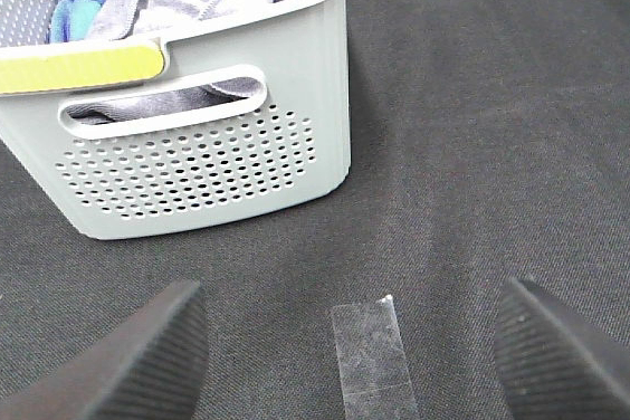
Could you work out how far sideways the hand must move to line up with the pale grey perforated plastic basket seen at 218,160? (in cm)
8.6 centimeters to the left.
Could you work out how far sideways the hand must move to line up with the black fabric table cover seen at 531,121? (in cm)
17.0 centimeters to the right.
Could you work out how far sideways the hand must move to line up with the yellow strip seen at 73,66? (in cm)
13.9 centimeters to the left.
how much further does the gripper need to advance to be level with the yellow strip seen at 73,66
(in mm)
Approximately 186 millimeters.
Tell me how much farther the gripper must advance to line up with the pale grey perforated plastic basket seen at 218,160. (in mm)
Approximately 256 millimeters.
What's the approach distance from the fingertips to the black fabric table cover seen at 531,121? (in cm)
Approximately 38.1 centimeters.
